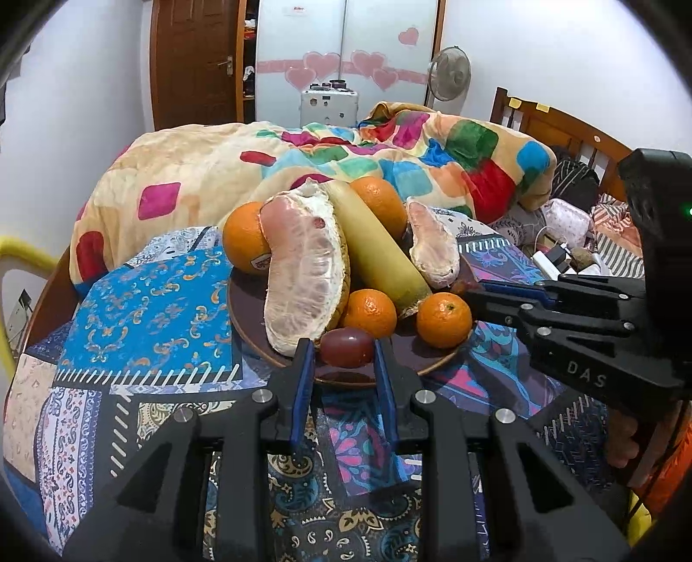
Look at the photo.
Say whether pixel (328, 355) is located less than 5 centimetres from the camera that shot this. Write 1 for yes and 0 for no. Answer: 0
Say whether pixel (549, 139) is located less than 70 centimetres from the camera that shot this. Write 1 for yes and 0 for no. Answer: 0
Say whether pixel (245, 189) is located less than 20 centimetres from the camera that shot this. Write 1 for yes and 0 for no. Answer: 0
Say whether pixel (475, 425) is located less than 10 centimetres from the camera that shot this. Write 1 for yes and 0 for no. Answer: 1
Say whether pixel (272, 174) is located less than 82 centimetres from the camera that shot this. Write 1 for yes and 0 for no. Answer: 1
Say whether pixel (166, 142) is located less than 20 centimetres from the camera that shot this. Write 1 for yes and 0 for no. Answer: 0
